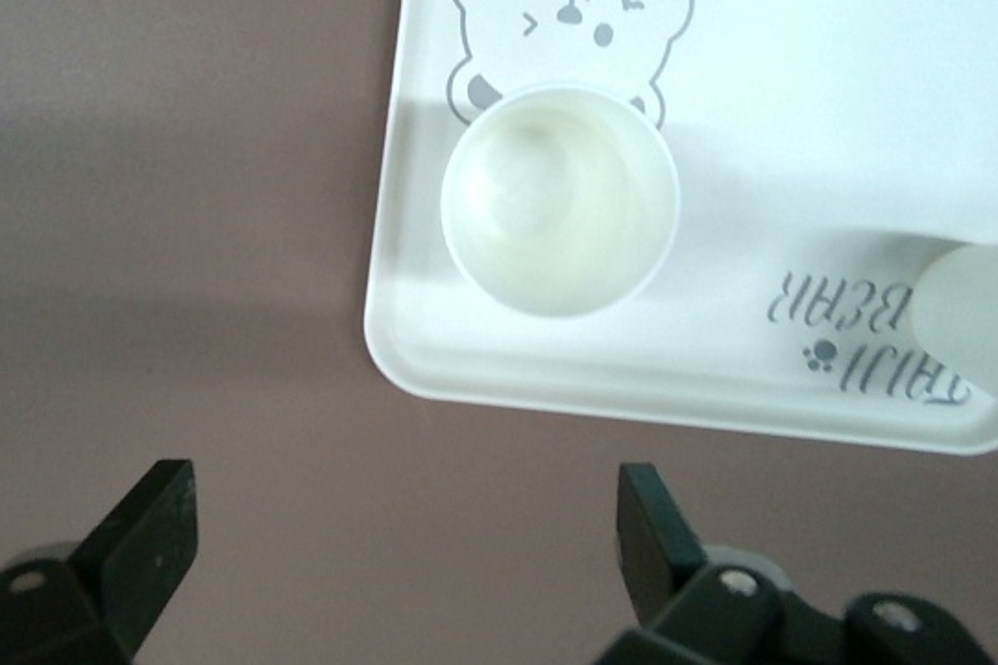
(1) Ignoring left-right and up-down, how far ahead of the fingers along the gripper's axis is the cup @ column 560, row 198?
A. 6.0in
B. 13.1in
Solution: A
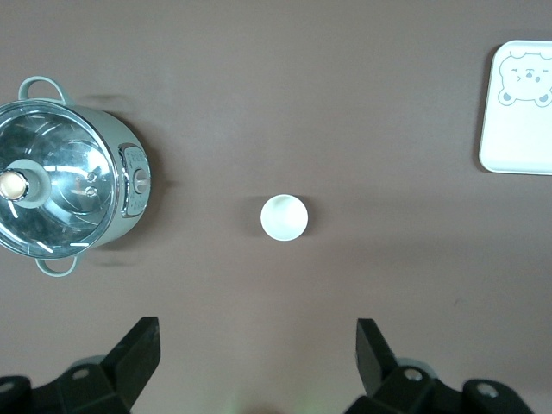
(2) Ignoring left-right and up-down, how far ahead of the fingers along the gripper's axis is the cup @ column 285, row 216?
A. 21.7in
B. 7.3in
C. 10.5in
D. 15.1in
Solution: D
